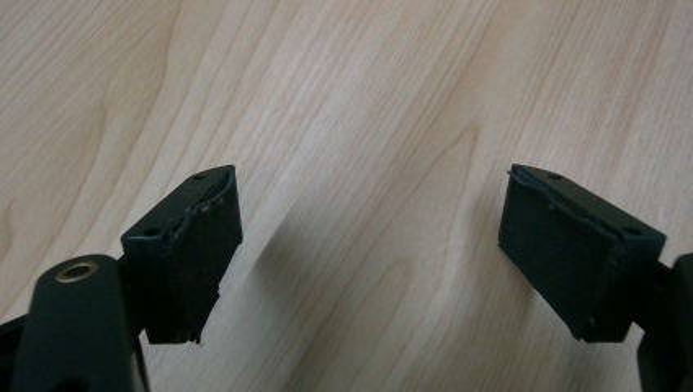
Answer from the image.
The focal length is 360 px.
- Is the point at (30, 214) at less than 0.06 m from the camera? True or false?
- false
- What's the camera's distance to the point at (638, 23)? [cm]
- about 12.3 cm
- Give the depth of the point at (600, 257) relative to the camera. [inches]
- about 2.5 in
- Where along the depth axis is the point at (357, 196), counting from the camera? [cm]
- about 11.5 cm
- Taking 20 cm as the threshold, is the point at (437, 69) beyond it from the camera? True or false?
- false
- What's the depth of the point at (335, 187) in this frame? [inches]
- about 4.6 in
